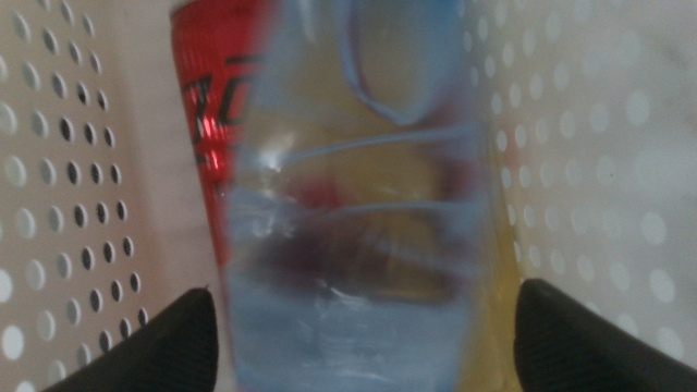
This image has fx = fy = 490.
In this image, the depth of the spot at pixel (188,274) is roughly 231 mm.
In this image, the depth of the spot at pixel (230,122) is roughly 202 mm.
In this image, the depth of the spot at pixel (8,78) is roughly 155 mm.
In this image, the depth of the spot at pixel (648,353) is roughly 84 mm.
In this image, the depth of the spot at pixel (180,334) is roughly 97 mm.
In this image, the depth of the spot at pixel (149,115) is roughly 229 mm.
